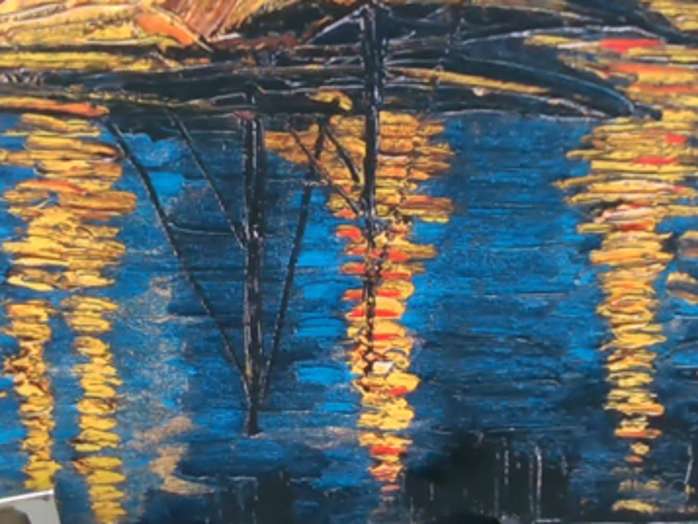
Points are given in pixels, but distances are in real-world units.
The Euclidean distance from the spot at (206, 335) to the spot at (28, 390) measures 3.4 inches.
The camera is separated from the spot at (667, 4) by 15.1 inches.
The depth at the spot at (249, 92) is 15.3 inches.
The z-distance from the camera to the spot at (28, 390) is 15.9 inches.
